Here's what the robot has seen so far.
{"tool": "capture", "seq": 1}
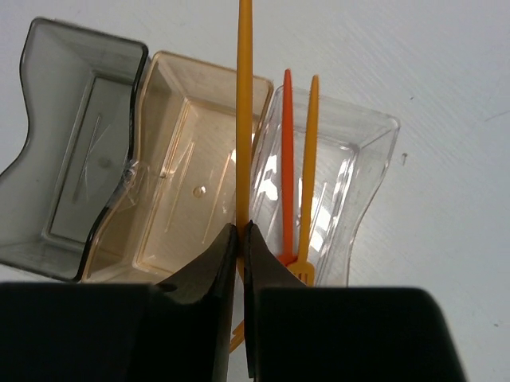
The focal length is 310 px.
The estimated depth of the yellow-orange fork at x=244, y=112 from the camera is 5 inches.
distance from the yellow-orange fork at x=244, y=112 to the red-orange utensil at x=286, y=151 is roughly 3 inches
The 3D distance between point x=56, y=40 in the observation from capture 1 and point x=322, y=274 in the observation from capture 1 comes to 10 inches.
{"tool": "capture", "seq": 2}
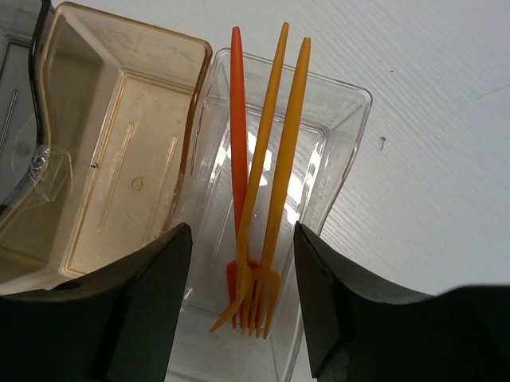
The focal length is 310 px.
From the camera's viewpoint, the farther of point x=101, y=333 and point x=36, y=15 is point x=36, y=15.
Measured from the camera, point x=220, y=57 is 6 inches away.
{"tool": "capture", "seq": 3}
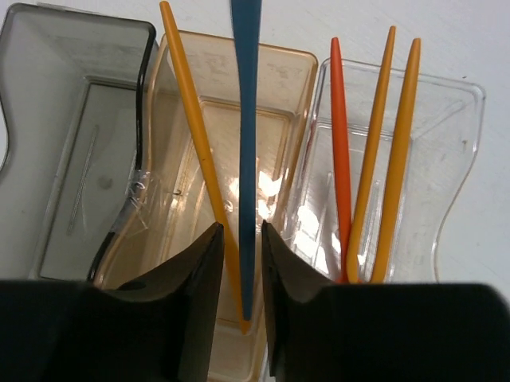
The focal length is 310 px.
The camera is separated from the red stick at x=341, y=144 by 6 inches.
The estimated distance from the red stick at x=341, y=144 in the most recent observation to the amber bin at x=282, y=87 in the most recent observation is 2 inches.
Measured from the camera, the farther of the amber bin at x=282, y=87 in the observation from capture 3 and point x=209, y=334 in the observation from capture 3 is the amber bin at x=282, y=87 in the observation from capture 3.
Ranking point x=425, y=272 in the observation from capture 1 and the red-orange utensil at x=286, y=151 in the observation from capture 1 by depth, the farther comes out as point x=425, y=272 in the observation from capture 1.
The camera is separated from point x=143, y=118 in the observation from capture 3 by 6 inches.
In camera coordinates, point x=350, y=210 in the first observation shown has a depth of 10 inches.
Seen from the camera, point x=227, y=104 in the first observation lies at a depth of 10 inches.
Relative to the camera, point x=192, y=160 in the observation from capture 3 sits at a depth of 8 inches.
